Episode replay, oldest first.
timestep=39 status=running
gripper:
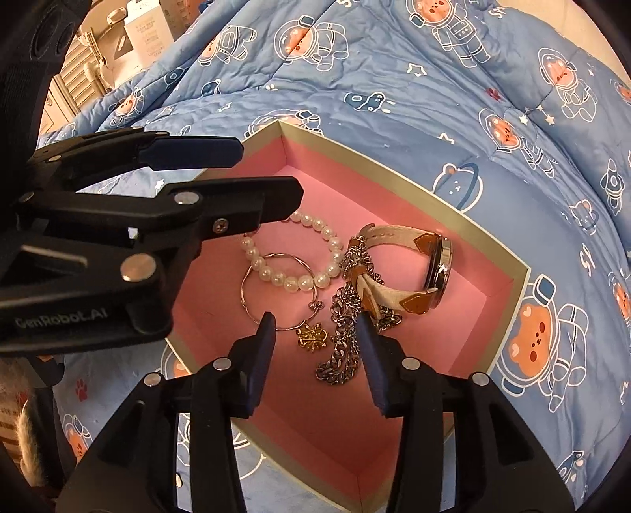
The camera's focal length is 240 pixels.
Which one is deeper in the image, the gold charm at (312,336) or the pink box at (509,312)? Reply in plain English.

It's the gold charm.

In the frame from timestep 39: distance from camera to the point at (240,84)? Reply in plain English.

About 283 millimeters.

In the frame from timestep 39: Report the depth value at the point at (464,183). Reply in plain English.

Close to 153 millimeters.

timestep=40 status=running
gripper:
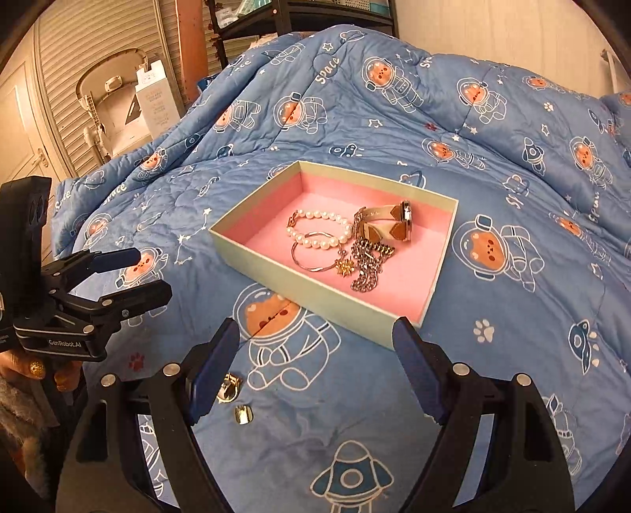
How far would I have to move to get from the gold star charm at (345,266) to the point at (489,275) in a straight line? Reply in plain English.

141 millimeters or so.

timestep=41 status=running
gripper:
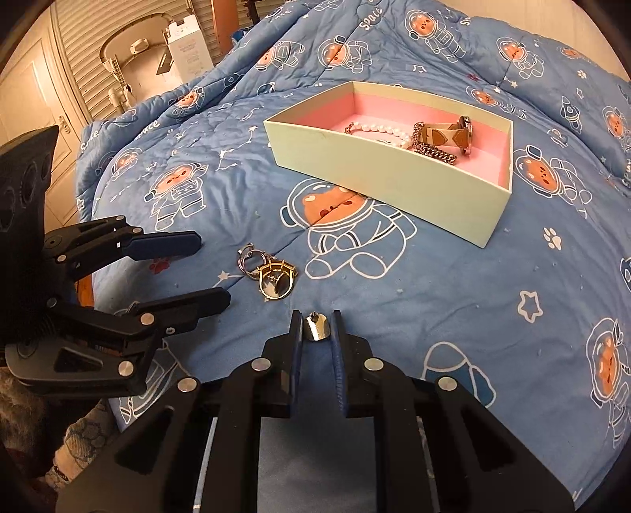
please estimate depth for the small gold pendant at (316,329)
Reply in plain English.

I'd say 115 millimeters.

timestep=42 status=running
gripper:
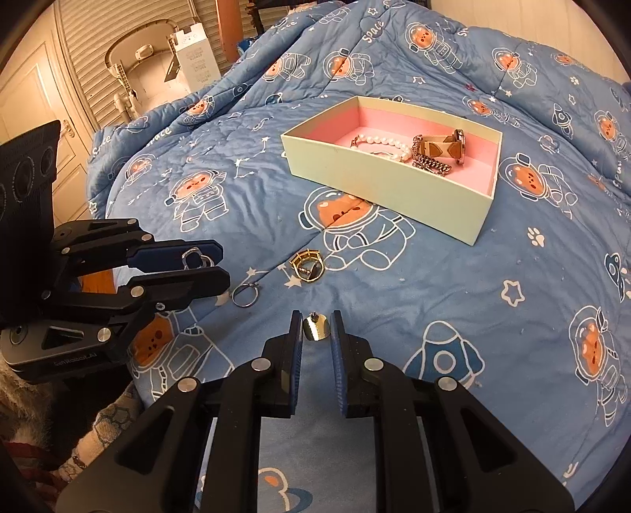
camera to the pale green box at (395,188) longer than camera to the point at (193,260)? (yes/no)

yes

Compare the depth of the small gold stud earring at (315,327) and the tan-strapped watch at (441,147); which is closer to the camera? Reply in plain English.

The small gold stud earring is in front.

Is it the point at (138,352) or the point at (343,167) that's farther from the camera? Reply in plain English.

The farther one is the point at (343,167).

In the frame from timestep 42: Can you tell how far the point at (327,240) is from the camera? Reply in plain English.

Estimated at 186 millimeters.

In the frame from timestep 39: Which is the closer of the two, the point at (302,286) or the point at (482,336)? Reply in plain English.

It's the point at (482,336).

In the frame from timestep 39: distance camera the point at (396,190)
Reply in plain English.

134 millimeters, roughly.

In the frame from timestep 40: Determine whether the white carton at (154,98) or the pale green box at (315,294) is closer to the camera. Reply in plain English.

The pale green box is closest.

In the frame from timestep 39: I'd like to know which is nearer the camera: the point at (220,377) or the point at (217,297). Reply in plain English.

The point at (220,377) is nearer.

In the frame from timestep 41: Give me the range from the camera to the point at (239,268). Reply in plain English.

The camera is 150 millimeters from the point at (239,268).

